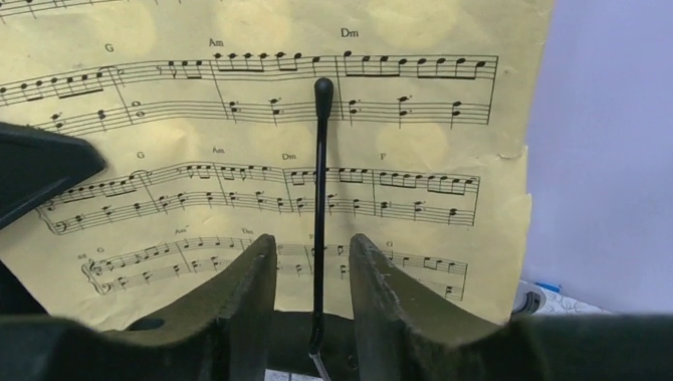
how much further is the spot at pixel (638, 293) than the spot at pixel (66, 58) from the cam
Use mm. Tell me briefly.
Around 480 millimeters, I think.

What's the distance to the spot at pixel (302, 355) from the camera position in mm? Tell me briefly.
About 204 millimeters.

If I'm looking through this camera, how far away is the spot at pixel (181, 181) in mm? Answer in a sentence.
Its depth is about 165 millimeters.

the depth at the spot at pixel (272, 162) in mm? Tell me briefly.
Approximately 153 millimeters.

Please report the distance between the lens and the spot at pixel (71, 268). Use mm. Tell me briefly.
Somewhere near 180 millimeters.

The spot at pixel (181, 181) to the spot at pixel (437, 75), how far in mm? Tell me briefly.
Looks like 102 millimeters.

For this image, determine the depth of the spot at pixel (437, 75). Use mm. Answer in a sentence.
Its depth is about 120 millimeters.

